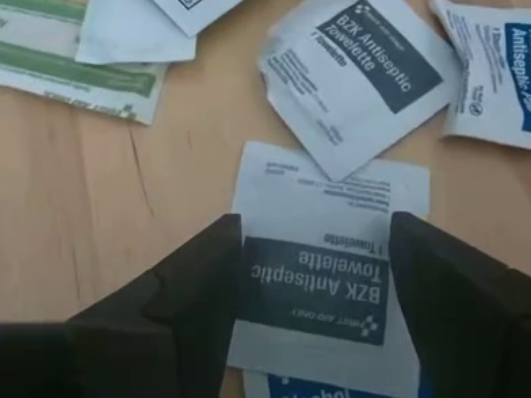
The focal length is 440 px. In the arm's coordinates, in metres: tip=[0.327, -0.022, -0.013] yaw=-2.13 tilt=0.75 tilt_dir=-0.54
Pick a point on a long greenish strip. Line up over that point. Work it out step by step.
Long greenish strip: at (19, 49)
Spot straight below the gripper: (319, 232)
Error right in the picture ≈ -0.088 m
Error up in the picture ≈ 0.054 m
Picture right, in the arm's axes = (cos(yaw), sin(yaw)) = (cos(-2.13), sin(-2.13)) = (-0.531, -0.848)
Picture up, in the arm's axes = (-sin(yaw), cos(yaw)) = (0.848, -0.531)
Move = error right × picture right + error up × picture up = -0.088 × (-0.531, -0.848) + 0.054 × (0.848, -0.531) = (0.093, 0.046) m
Goal = tip + move = (0.327, -0.022) + (0.093, 0.046) = (0.420, 0.024) m
Distance to move = √(0.093² + 0.046²) = 0.104 m
Lined up before moving (within 0.02 m)? 0.104 ≥ 0.02, so no
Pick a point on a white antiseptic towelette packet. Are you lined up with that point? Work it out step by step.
White antiseptic towelette packet: at (331, 266)
Spot straight below the gripper: (319, 232)
Error right in the picture ≈ 0.002 m
Error up in the picture ≈ -0.009 m
Picture right, in the arm's axes = (cos(yaw), sin(yaw)) = (cos(-2.13), sin(-2.13)) = (-0.531, -0.848)
Picture up, in the arm's axes = (-sin(yaw), cos(yaw)) = (0.848, -0.531)
Move = error right × picture right + error up × picture up = 0.002 × (-0.531, -0.848) + (-0.009) × (0.848, -0.531) = (-0.009, 0.003) m
Goal = tip + move = (0.327, -0.022) + (-0.009, 0.003) = (0.318, -0.019) m
Distance to move = √((-0.009)² + 0.003²) = 0.009 m
Lined up (within 0.02 m)? 0.009 < 0.02, so yes
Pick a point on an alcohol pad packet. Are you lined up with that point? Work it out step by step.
Alcohol pad packet: at (528, 72)
Spot straight below the gripper: (319, 232)
Error right in the picture ≈ 0.063 m
Error up in the picture ≈ 0.046 m
Picture right, in the arm's axes = (cos(yaw), sin(yaw)) = (cos(-2.13), sin(-2.13)) = (-0.531, -0.848)
Picture up, in the arm's axes = (-sin(yaw), cos(yaw)) = (0.848, -0.531)
Move = error right × picture right + error up × picture up = 0.063 × (-0.531, -0.848) + 0.046 × (0.848, -0.531) = (0.006, -0.078) m
Goal = tip + move = (0.327, -0.022) + (0.006, -0.078) = (0.333, -0.100) m
Distance to move = √(0.006² + (-0.078)²) = 0.078 m
Lined up (within 0.02 m)? 0.078 ≥ 0.02, so no
